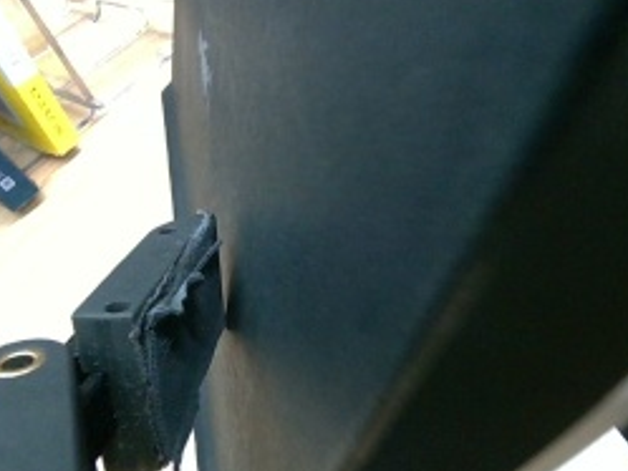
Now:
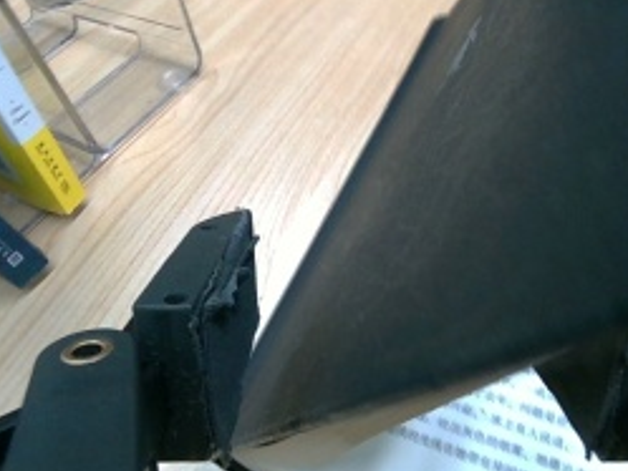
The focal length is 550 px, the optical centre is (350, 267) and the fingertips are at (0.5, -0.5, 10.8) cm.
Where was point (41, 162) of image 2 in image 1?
[35, 105]
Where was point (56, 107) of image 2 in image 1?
[63, 71]
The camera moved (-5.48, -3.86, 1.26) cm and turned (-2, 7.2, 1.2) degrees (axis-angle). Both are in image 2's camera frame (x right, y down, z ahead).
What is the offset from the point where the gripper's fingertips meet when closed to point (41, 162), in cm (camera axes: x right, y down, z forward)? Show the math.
Match in image 1: (35, 105)
Lens distortion: small
With the camera's turn undone = (35, 105) rotated by (2, -7.2, -1.2) degrees = (-73, 77)
Parallax in x = -73 - 41 = -114 px
Pixels from centre = -73 - 350 = -423 px
Depth = (focal length * move right - pixels from centre * move ahead) / parallax = (550 * (-5.48) - (-423) * 1.26) / (-114) = (-3014 - (-532.98)) / (-114) = -2481.02 / (-114) = 21.8 cm
Right of the camera ~ -12.4 cm
Down from the camera ~ -4.2 cm
Offset = (right, down, depth) - fingertips = (-12.4, -4.2, 21.8) - (0.5, -0.5, 10.8) = (-12.9, -3.7, 11.0) cm
Between the fingers? no
